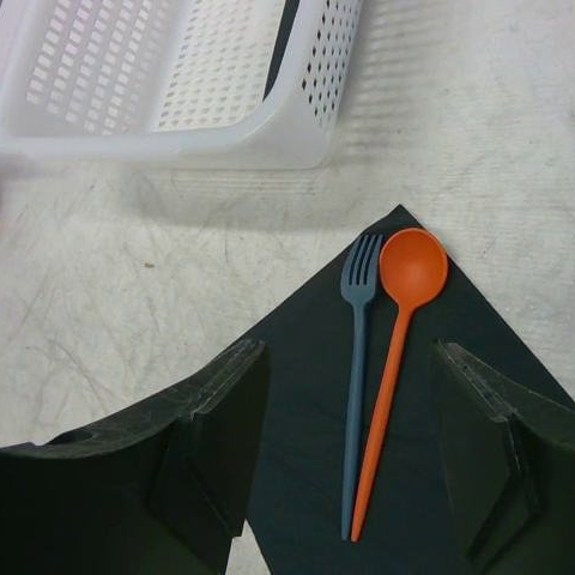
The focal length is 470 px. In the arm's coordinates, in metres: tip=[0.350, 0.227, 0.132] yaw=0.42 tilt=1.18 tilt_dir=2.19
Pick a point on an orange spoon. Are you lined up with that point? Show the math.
Orange spoon: pixel (413, 258)
Spot straight below the gripper: (444, 375)
Offset right in the image ≈ -0.012 m
Offset up in the image ≈ 0.067 m
Image right, in the arm's axes = (cos(yaw), sin(yaw)) = (cos(0.42), sin(0.42)) = (0.913, 0.408)
Image up, in the arm's axes = (-sin(yaw), cos(yaw)) = (-0.408, 0.913)
Move = offset right · image right + offset up · image up = -0.012 · (0.913, 0.408) + 0.067 · (-0.408, 0.913) = (-0.038, 0.056) m
Goal = tip + move = (0.350, 0.227) + (-0.038, 0.056) = (0.312, 0.283) m
Distance to move = √((-0.038)² + 0.056²) = 0.068 m
Lined up (within 0.02 m)? 0.068 ≥ 0.02, so no
